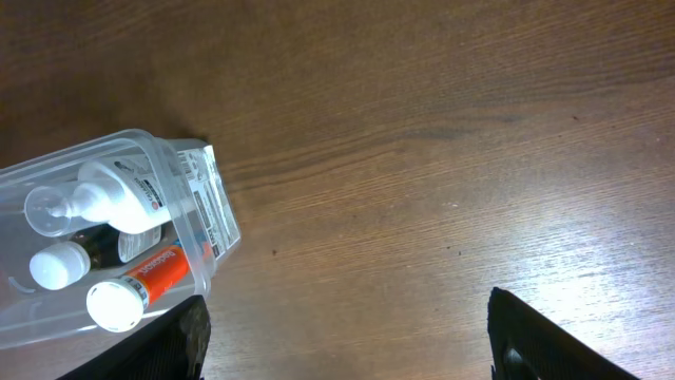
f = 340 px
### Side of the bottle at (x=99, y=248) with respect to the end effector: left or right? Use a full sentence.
Compared with the jaws, the bottle at (x=99, y=248) is off to the left.

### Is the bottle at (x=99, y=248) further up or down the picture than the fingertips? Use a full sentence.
In the picture, the bottle at (x=99, y=248) appears further up.

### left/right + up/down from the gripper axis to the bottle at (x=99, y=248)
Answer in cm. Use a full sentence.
The sideways and vertical offset from the gripper's axis to the bottle at (x=99, y=248) is 18.3 cm to the left and 8.0 cm down.

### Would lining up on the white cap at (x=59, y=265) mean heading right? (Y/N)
N

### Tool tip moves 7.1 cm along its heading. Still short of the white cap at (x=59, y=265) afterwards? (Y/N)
Y

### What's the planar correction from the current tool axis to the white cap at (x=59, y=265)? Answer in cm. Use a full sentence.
The alignment correction needed for the white cap at (x=59, y=265) in the gripper's frame is 18.9 cm to the left and 7.3 cm down.

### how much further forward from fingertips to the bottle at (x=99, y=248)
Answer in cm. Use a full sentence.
Depth-wise, along the approach, the bottle at (x=99, y=248) lies in front of the fingers by 14.7 cm.

